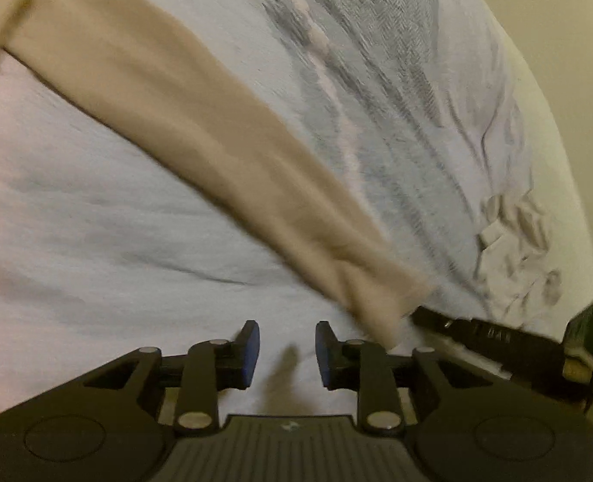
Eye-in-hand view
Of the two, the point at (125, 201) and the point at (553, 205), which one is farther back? The point at (553, 205)
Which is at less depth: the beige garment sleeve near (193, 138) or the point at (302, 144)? The beige garment sleeve near (193, 138)
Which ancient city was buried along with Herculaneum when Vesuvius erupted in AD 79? Pompeii
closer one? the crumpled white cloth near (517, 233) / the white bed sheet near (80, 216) The white bed sheet
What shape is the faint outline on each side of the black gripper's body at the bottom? Oval
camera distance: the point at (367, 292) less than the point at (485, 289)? Yes
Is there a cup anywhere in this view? No, there is no cup in view.
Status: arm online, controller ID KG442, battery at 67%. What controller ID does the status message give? The controller ID is KG442.
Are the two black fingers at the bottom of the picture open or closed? Open, with a gap
